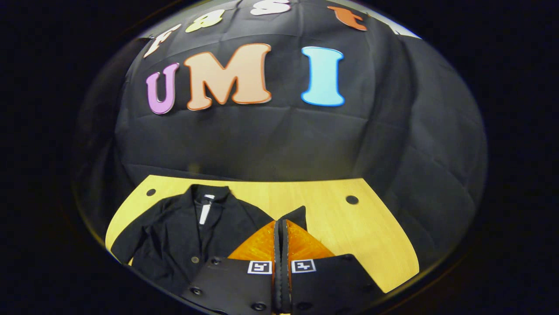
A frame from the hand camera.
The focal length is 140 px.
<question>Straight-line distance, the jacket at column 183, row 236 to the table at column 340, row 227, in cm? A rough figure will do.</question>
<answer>Around 43 cm, point to point.</answer>
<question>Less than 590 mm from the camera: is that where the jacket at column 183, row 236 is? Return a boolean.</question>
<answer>true</answer>
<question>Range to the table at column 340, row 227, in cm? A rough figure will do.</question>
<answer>The depth is 36 cm.</answer>
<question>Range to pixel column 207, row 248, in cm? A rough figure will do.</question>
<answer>It's about 26 cm away.</answer>
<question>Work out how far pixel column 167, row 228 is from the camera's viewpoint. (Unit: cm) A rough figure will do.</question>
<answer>About 29 cm from the camera.</answer>
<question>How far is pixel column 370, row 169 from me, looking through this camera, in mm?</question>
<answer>That's 607 mm.</answer>
